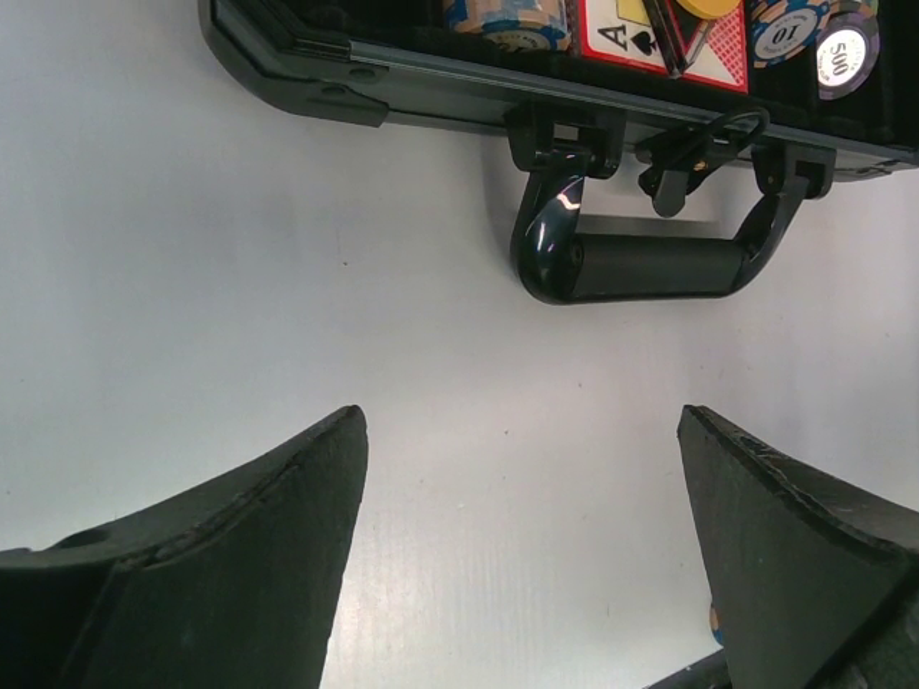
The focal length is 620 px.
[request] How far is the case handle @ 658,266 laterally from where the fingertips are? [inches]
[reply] 2.0 to the right
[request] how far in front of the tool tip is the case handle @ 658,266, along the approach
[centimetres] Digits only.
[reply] 9.7
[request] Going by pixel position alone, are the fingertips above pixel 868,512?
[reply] yes
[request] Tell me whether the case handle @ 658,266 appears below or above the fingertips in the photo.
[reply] above
